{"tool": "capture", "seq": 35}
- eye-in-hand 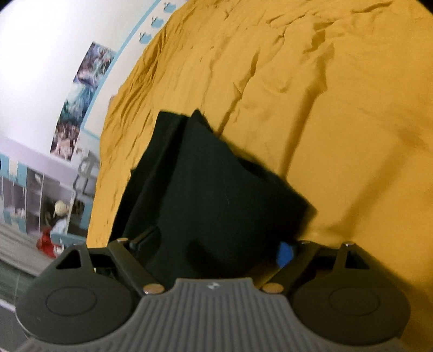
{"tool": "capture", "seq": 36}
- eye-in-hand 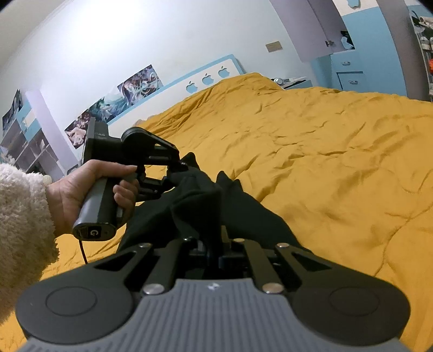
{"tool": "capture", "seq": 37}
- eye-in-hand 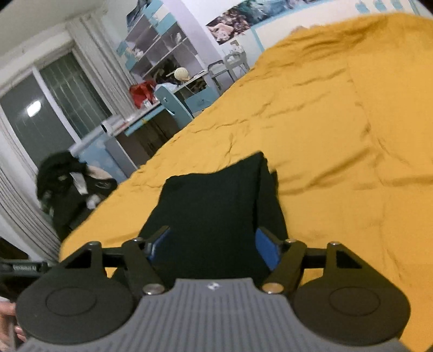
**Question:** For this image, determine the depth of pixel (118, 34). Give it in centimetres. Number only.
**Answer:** 204.3

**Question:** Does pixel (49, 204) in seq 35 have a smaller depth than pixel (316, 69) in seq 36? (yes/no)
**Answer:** no

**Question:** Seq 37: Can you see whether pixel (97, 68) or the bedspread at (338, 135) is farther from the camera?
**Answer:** pixel (97, 68)

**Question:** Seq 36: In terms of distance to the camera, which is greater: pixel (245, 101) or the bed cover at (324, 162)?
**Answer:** pixel (245, 101)

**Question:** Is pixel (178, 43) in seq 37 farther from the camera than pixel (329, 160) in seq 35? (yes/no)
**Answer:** yes

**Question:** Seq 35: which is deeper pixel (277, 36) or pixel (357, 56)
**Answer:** pixel (277, 36)

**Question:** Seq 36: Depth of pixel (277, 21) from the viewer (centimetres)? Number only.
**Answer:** 152.0

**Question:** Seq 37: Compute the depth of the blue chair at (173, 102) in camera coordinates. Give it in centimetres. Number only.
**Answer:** 122.0

